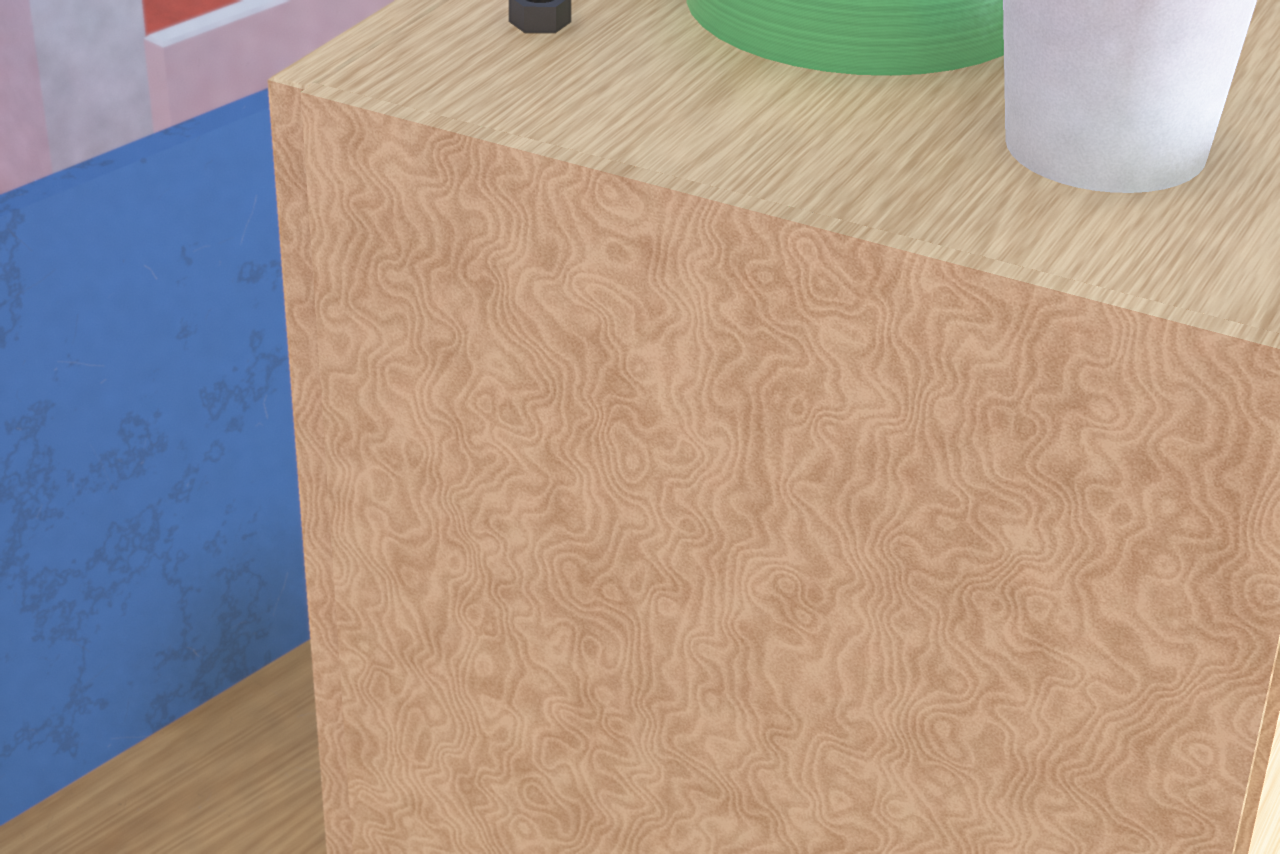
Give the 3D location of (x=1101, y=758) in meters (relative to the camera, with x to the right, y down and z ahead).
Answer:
(0.123, 0.088, 0.616)

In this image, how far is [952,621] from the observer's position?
2.027 ft

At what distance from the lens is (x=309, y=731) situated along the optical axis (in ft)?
4.545

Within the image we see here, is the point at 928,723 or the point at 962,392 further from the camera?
the point at 928,723

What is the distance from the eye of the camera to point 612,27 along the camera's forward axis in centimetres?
68.0

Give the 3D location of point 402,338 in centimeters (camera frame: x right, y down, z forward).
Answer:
(-6.8, -2.5, 66.5)

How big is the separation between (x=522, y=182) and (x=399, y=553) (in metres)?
0.147

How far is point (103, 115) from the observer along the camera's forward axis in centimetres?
277.8

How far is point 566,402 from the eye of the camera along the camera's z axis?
0.646 metres

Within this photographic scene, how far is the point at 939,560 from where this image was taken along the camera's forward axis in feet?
2.001

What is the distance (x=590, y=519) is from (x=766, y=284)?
106 mm

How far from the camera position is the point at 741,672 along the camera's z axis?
2.180 feet

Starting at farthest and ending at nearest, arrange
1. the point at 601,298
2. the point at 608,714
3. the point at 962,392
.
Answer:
the point at 608,714, the point at 601,298, the point at 962,392

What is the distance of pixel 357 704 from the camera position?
0.755 metres

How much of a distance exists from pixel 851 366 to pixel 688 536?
0.083 meters

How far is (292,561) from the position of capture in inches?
55.79

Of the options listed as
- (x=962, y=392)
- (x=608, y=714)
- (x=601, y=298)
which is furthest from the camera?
(x=608, y=714)

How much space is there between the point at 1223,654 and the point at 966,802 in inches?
3.88

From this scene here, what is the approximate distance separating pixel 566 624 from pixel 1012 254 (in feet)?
0.638

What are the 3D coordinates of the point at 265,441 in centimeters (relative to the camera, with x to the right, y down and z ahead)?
(-22.0, 0.9, 135.7)

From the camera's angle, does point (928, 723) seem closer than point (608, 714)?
Yes

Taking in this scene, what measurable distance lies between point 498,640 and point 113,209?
1.881 feet
